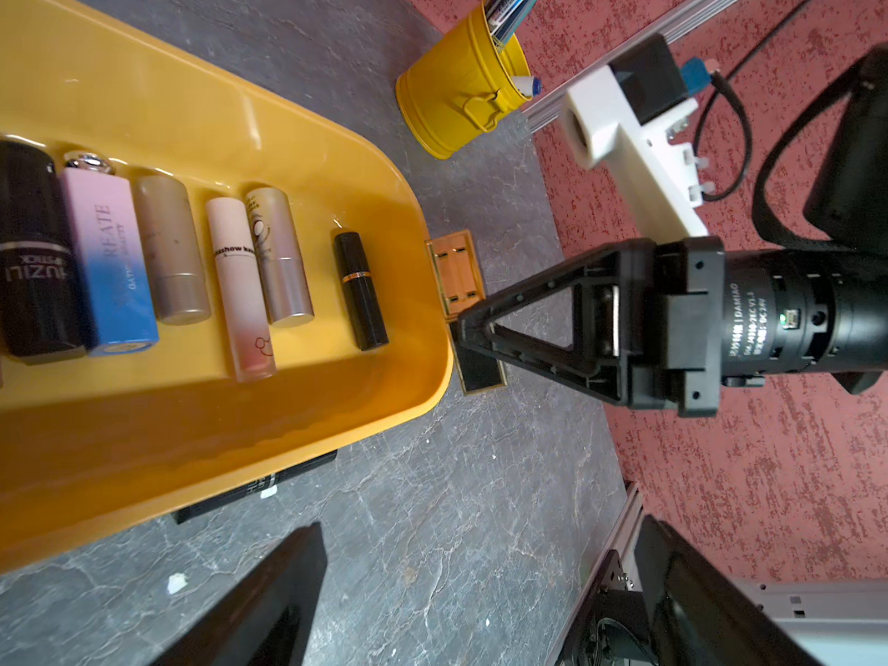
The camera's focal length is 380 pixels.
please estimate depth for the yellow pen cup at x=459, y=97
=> ~36.8 cm.
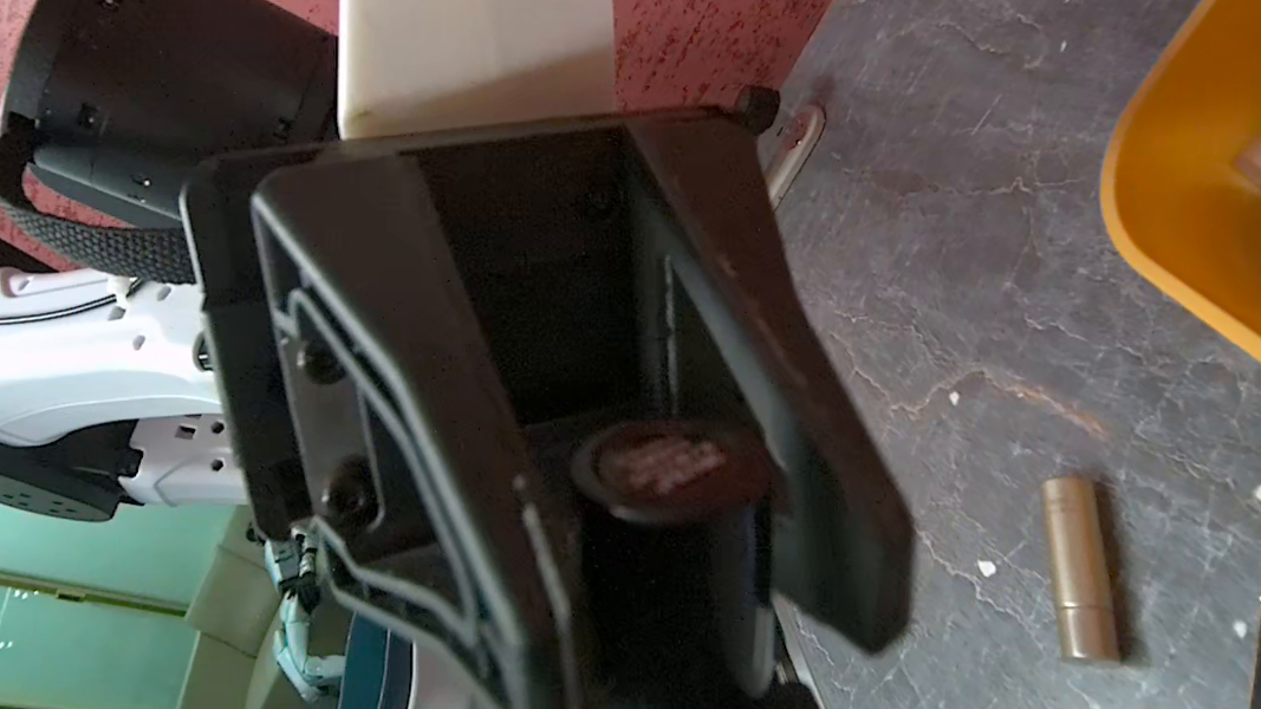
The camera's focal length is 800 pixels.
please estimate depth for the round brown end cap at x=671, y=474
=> ~7.5 cm.
